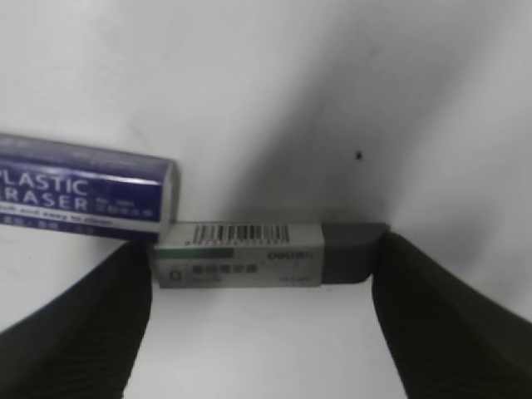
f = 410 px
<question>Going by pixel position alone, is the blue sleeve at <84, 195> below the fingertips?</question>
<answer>No.</answer>
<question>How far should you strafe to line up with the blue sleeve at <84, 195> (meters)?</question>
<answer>0.044m to the left, roughly.</answer>
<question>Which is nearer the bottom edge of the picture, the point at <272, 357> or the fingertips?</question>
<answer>The point at <272, 357> is closer to the bottom edge than the fingertips.</answer>
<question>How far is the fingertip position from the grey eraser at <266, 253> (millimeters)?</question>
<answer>11mm, roughly.</answer>
